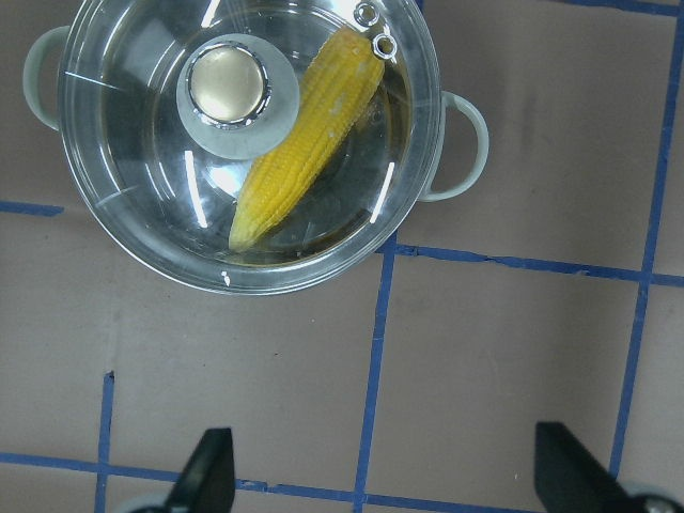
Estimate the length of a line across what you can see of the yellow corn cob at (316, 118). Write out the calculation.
Actual size ~ 18.0 cm
Endpoints: (229, 248), (368, 41)
Apparent size = sqrt((368 - 229)**2 + (248 - 41)**2) = 249 px
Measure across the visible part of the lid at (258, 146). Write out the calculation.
Actual size ~ 23.7 cm
Endpoints: (65, 146), (434, 146)
Apparent size = 434 - 65 = 369 px
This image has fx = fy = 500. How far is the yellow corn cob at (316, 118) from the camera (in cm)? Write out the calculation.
Distance = focal length * actual size / apparent size = 500 * 18.0 / 249 = 36.1 cm
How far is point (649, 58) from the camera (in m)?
0.443
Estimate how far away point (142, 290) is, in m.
0.462
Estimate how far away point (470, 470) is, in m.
0.471
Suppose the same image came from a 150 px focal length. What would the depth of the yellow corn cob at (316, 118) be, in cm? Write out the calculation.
Distance = focal length * actual size / apparent size = 150 * 18.0 / 249 = 10.8 cm
